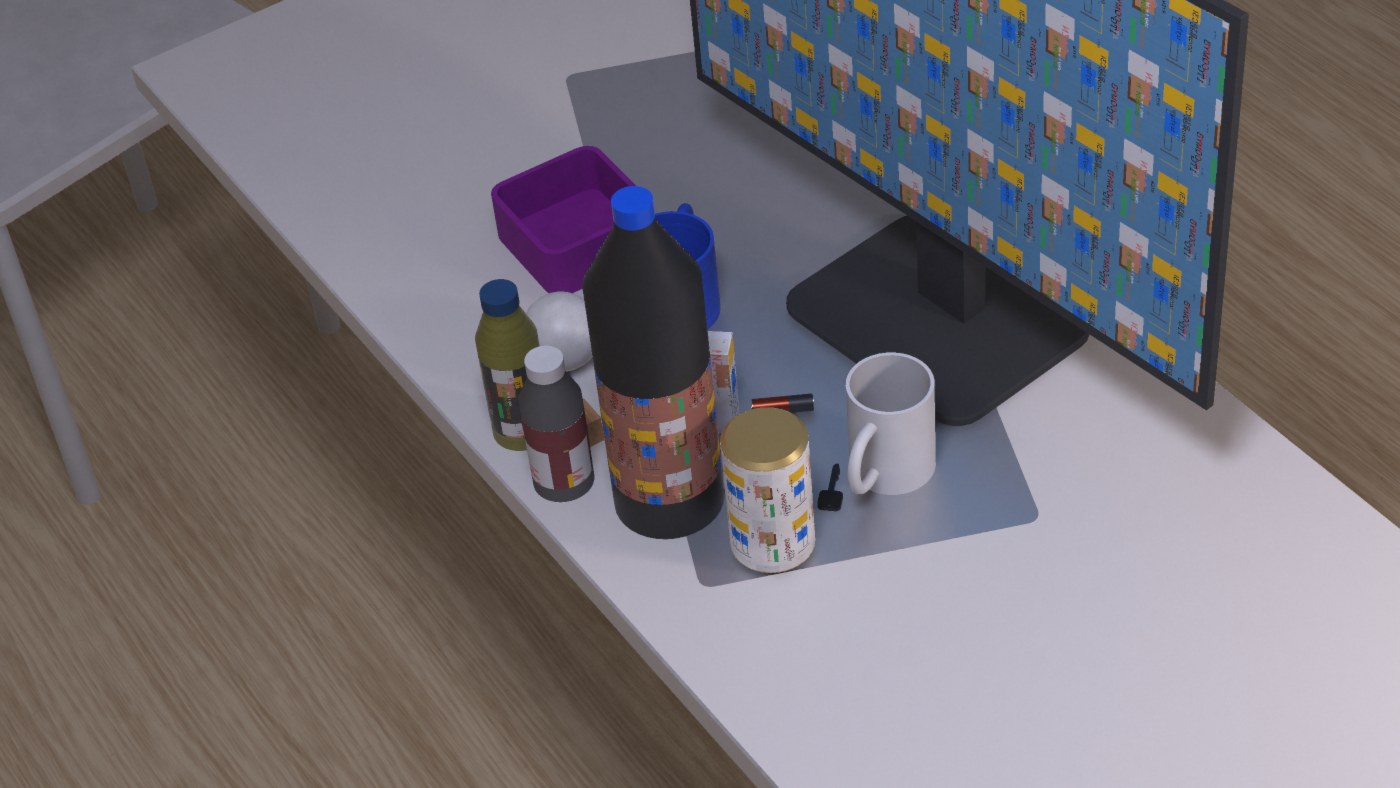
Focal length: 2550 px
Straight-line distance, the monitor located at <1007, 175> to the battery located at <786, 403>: 0.27 m.
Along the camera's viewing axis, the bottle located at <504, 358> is 2.01 m out.
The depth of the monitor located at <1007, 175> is 1.95 m.
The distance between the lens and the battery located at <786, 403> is 2.08 m.
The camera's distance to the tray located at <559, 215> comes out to 2.28 m.
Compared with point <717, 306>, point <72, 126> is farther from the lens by 0.66 m.
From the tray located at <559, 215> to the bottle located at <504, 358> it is 0.31 m.
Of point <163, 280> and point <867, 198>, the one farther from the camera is point <163, 280>.
